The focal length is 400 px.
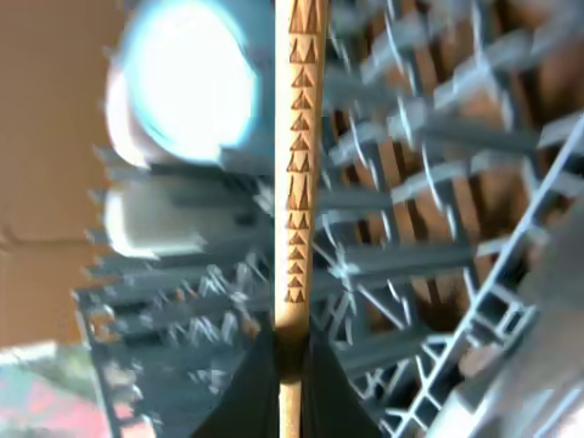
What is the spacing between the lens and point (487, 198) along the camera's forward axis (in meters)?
0.179

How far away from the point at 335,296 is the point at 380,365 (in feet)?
0.213

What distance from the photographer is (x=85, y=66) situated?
526 mm

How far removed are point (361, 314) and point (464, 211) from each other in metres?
0.086

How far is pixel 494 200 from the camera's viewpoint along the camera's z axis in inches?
6.95

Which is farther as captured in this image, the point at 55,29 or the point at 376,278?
the point at 55,29

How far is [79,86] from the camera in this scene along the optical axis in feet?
1.746

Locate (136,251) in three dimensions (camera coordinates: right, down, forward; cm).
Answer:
(-11.9, 2.5, 30.1)

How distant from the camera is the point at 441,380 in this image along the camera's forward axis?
19.7 centimetres

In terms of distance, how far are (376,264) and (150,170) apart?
22.8 centimetres

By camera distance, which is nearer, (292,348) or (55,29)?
(292,348)

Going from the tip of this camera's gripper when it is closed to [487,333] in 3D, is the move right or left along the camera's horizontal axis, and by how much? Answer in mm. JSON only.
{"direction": "right", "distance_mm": 88}

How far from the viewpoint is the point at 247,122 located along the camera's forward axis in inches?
8.79

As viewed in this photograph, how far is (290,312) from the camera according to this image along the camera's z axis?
85 millimetres

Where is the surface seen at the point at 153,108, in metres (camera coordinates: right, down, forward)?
(-0.087, -0.070, 0.247)

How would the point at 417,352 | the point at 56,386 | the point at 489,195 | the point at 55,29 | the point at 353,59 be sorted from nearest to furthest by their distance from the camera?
1. the point at 489,195
2. the point at 417,352
3. the point at 353,59
4. the point at 55,29
5. the point at 56,386

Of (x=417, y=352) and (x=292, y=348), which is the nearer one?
(x=292, y=348)

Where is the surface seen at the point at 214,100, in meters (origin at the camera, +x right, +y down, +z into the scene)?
(-0.045, -0.069, 0.227)

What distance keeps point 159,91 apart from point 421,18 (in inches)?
6.18

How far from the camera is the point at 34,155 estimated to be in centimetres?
53.9

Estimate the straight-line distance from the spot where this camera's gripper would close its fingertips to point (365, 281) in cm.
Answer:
6.4

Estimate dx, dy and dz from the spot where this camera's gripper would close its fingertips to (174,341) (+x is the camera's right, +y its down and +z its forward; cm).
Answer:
(-13.9, 11.2, 37.4)

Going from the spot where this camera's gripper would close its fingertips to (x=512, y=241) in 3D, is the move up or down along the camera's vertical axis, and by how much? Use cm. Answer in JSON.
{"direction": "up", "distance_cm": 2.5}

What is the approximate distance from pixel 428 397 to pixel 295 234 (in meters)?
0.167

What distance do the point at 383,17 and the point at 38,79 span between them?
47.6 centimetres

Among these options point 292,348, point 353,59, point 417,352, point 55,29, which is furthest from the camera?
point 55,29

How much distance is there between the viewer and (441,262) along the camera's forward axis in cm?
17.0
